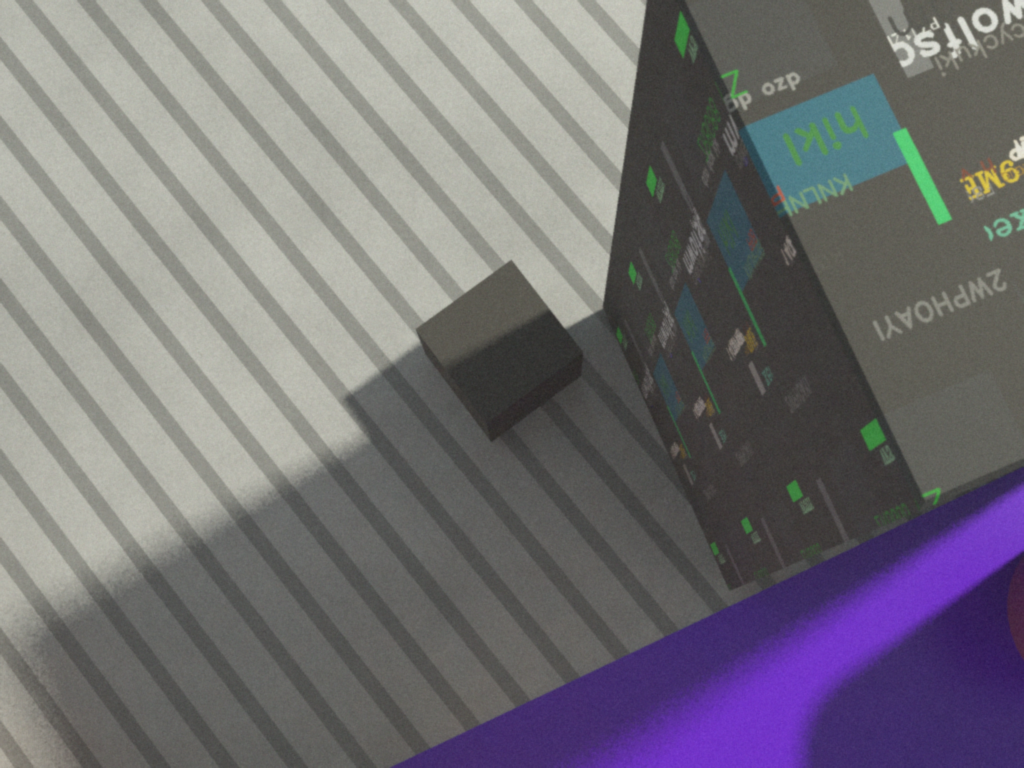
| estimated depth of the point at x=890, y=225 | 162 mm |
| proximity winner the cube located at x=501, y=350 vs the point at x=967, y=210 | The point at x=967, y=210 |
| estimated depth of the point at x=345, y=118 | 349 mm |
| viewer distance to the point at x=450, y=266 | 341 mm |
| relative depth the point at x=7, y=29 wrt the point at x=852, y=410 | 190 mm |
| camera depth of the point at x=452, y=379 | 311 mm |
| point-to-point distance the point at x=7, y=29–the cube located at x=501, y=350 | 155 mm |
